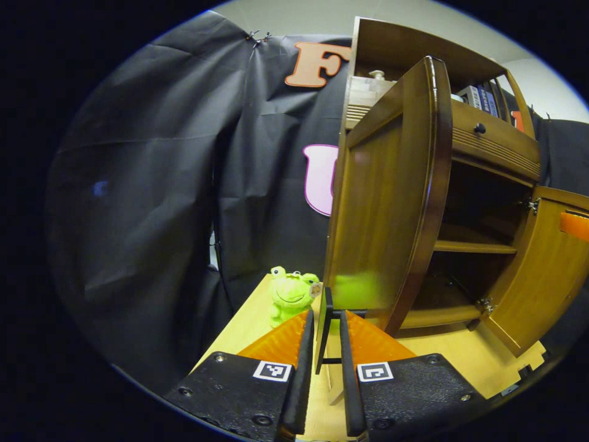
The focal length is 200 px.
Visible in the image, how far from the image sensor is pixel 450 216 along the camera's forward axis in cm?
51.8

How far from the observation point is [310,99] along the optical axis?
0.625 metres

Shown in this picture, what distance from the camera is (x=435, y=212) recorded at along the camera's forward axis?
0.095 m

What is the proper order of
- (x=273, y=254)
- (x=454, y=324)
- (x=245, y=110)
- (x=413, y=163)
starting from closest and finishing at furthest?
(x=413, y=163) < (x=454, y=324) < (x=245, y=110) < (x=273, y=254)

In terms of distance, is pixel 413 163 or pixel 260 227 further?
pixel 260 227

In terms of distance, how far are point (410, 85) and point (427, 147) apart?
0.063 meters

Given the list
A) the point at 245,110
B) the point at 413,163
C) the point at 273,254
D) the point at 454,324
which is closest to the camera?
the point at 413,163

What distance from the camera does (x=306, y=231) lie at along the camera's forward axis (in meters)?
0.754

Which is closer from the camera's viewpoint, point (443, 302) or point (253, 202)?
point (443, 302)

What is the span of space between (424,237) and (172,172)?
52.1 cm

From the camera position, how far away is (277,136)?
65.0 cm

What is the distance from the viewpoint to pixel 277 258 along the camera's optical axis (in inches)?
32.15

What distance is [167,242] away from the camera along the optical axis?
0.433m

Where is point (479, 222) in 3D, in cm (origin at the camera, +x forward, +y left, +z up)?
(44.5, -61.9, -0.4)

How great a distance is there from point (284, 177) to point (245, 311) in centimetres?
55.1

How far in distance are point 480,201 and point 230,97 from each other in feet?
3.108

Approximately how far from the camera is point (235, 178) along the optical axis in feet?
2.066

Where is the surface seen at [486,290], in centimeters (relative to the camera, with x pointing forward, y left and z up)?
(34.7, -57.5, -25.3)

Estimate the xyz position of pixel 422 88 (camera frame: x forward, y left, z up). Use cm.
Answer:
(8.0, -7.8, 10.2)

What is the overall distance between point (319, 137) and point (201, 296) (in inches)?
30.99

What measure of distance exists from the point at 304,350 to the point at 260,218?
66.3 cm

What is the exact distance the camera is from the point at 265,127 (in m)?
0.640

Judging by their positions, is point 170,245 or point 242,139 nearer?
point 170,245
